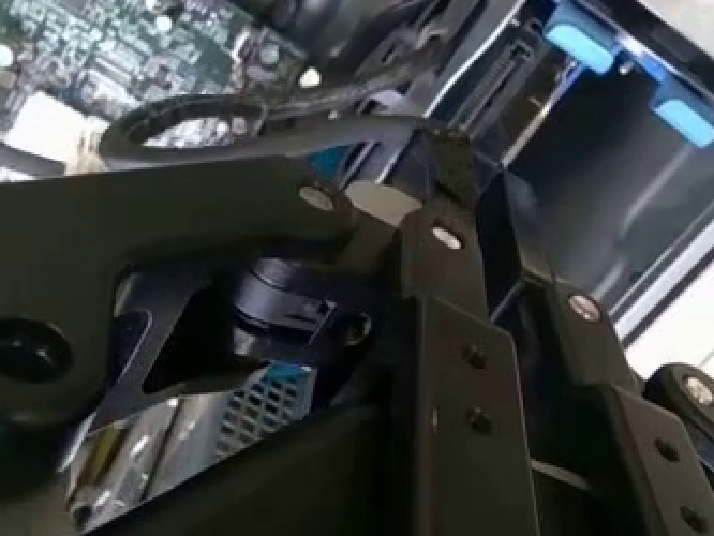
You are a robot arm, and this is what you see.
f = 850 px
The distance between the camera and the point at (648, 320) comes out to 211 millimetres.
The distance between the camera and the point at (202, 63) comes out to 333 millimetres.
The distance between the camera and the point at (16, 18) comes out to 329 millimetres.
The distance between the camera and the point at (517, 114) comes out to 202 millimetres.
